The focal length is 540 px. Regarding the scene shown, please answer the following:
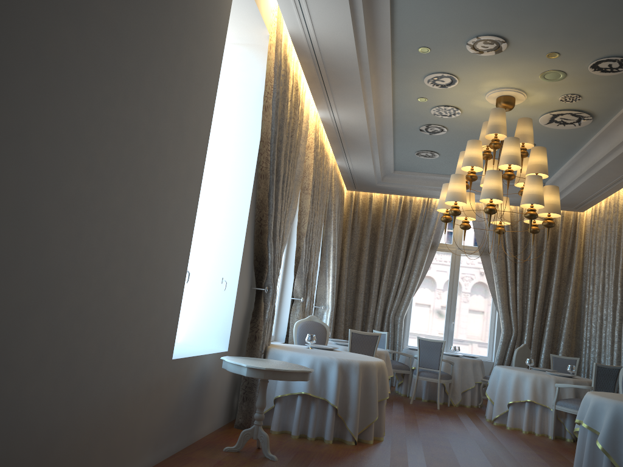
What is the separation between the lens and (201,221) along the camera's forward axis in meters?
5.67

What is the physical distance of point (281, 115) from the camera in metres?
5.96

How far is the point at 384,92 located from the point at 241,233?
2996mm

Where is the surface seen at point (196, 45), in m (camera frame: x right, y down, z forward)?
(-0.83, -1.35, 3.89)

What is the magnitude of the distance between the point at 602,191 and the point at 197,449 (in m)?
8.37

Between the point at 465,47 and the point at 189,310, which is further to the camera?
the point at 465,47

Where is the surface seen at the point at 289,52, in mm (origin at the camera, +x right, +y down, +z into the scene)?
(-258, -2164, 6451)

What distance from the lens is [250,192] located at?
5639 millimetres

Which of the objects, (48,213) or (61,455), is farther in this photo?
(61,455)

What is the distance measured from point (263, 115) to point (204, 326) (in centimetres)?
227

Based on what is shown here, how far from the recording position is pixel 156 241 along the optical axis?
3602 millimetres

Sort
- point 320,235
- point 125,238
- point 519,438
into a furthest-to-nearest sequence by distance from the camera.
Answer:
point 320,235 → point 519,438 → point 125,238

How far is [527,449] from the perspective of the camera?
645cm

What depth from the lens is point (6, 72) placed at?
2.15 meters

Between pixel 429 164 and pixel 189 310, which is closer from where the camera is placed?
pixel 189 310

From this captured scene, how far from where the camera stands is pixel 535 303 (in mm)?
11032

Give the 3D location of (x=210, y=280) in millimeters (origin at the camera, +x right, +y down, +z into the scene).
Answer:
(-1035, 479, 5548)

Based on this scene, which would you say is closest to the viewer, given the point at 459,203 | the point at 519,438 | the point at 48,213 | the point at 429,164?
the point at 48,213

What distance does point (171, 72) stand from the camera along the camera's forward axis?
3.55 meters

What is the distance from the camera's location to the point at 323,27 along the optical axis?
5369 millimetres

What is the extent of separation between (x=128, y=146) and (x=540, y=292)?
990 centimetres

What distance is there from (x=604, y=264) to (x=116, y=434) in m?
9.43

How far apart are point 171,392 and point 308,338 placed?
247 centimetres
